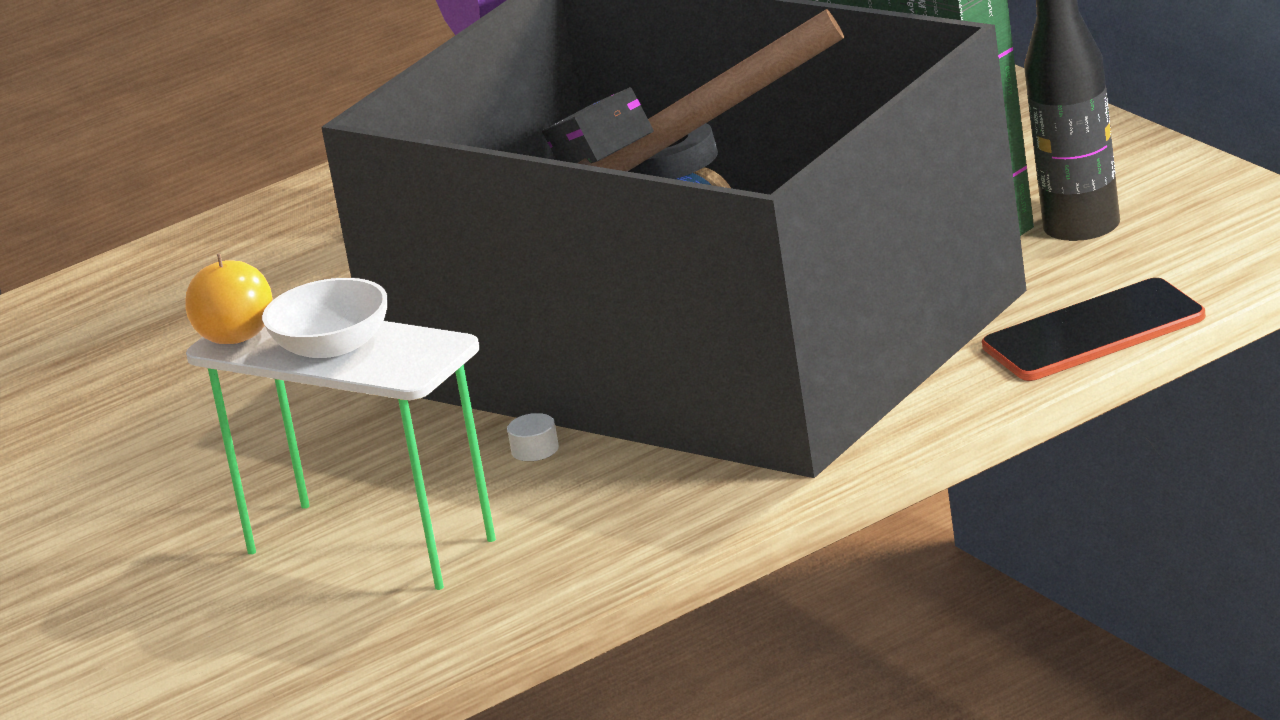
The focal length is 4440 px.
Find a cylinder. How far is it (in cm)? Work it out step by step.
Pixel: (533, 437)
Endpoints: (509, 441), (556, 433)
Span in the image = sqrt((556 - 509)^2 + (441 - 433)^2) = 48 px
Physical span ≈ 3.5 cm
Depth = focal length * physical span / span in the image = 4440 * 3.5 / 48 = 323.8 cm
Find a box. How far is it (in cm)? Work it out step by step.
Pixel: (599, 129)
Endpoints: (585, 108), (610, 154)
Span in the image = sqrt((610 - 585)^2 + (154 - 108)^2) = 52 px
Physical span ≈ 3.8 cm
Depth = focal length * physical span / span in the image = 4440 * 3.8 / 52 = 324.5 cm
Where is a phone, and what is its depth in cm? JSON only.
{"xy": [1093, 329], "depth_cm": 325.8}
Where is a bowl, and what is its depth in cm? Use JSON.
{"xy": [326, 316], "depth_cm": 309.5}
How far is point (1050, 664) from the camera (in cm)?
409.4
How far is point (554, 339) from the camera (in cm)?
322.5
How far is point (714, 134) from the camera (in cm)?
344.6
